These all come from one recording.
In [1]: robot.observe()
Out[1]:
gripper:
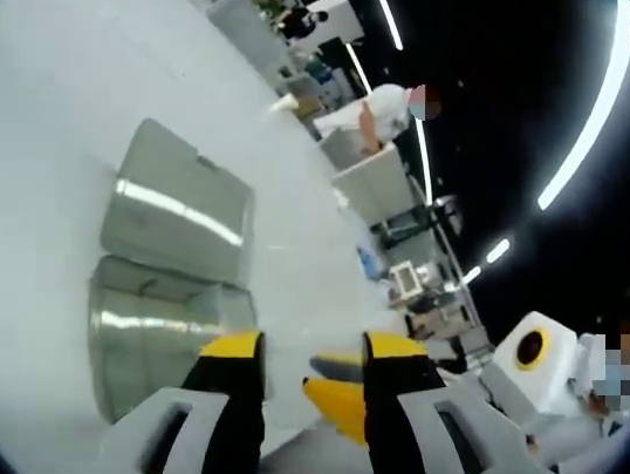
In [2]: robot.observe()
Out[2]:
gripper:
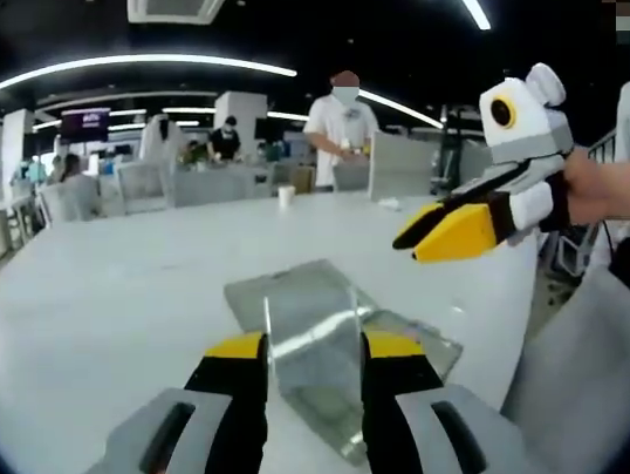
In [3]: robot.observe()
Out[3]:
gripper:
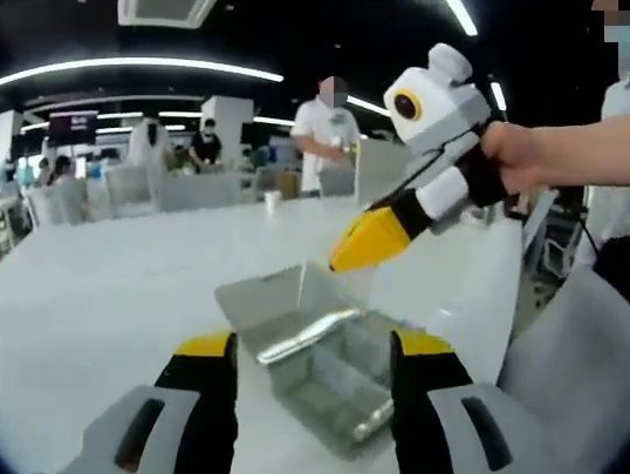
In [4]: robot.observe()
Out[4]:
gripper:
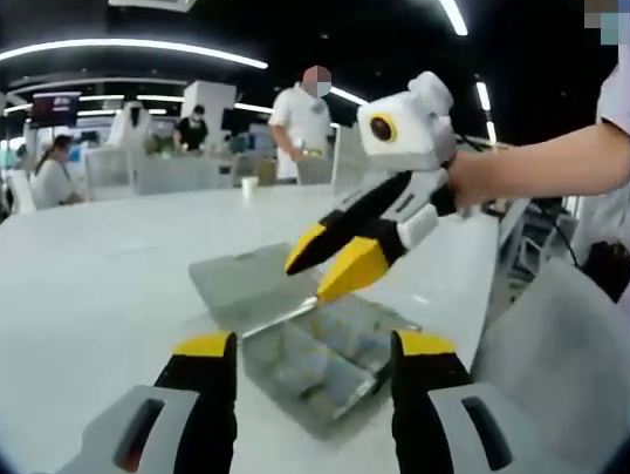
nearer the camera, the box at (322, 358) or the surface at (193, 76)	The box at (322, 358)
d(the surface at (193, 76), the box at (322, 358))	581.1 centimetres
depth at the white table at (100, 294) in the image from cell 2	32.5 centimetres
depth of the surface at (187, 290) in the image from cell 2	39.3 centimetres
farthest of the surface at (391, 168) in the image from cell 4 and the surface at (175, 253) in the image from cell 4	The surface at (175, 253) in the image from cell 4
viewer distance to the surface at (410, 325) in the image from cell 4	25.4 centimetres
